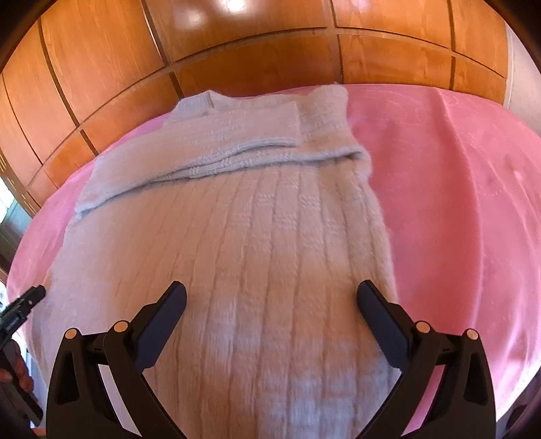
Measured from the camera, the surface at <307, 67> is 39.6 cm away.
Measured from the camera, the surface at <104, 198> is 24.4 cm away.
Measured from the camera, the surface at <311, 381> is 8.4 cm away.
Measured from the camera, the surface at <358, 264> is 12.1 cm away.
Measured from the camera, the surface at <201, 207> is 18.1 cm away.
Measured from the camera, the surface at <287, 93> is 37.4 cm away.
